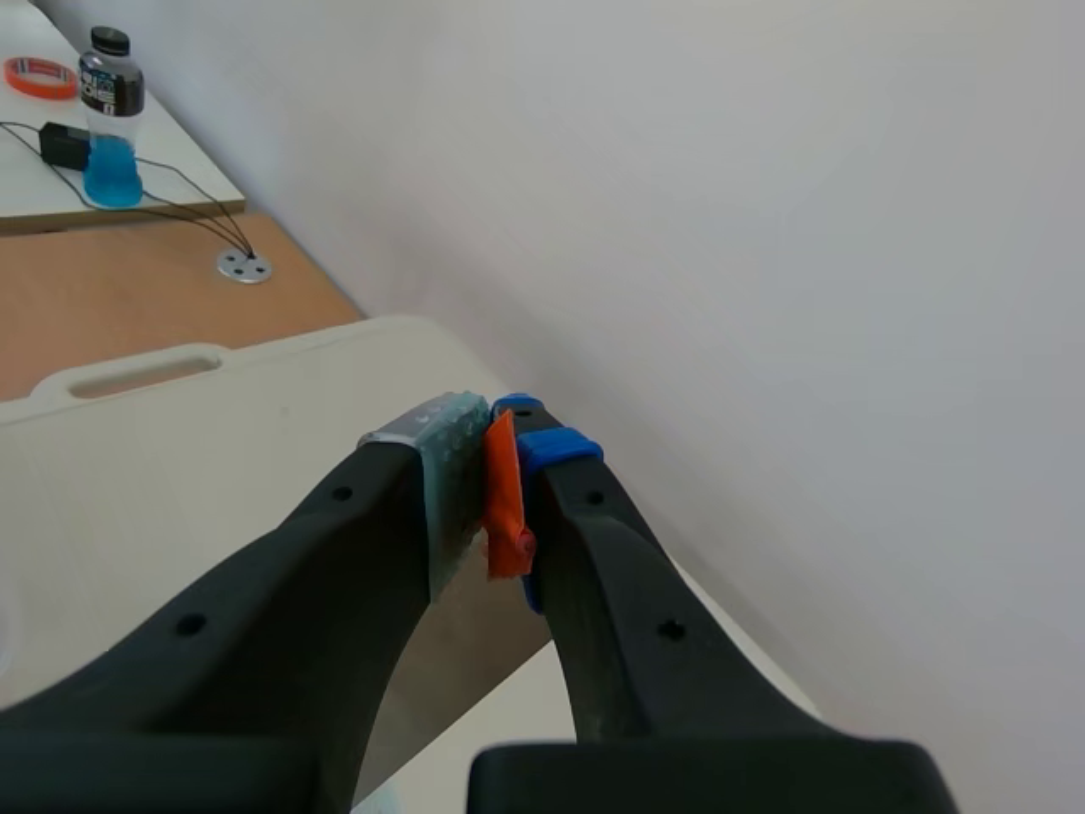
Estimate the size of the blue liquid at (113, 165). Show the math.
Physical size ≈ 9.0 cm
Opposite edges: (113, 136), (113, 206)
Size in the image = 206 − 136 = 70 px
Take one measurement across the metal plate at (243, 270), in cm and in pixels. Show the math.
Physical size ≈ 7.1 cm
Opposite edges: (217, 259), (269, 274)
Size in the image = √((269 − 217)² + (274 − 259)²) = 54 px
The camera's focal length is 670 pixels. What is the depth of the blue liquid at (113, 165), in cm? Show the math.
Distance = focal length × physical size ÷ size in the image = 670 × 9.0 ÷ 70 = 86.1 cm
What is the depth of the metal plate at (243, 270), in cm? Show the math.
Distance = focal length × physical size ÷ size in the image = 670 × 7.1 ÷ 54 = 88.1 cm
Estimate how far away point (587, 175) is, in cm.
66.0
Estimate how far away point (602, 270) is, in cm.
68.3
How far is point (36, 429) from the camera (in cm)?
41.4
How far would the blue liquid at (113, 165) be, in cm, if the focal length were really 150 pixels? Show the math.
Distance = focal length × physical size ÷ size in the image = 150 × 9.0 ÷ 70 = 19.3 cm
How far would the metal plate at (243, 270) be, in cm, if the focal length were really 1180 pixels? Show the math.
Distance = focal length × physical size ÷ size in the image = 1180 × 7.1 ÷ 54 = 155.1 cm
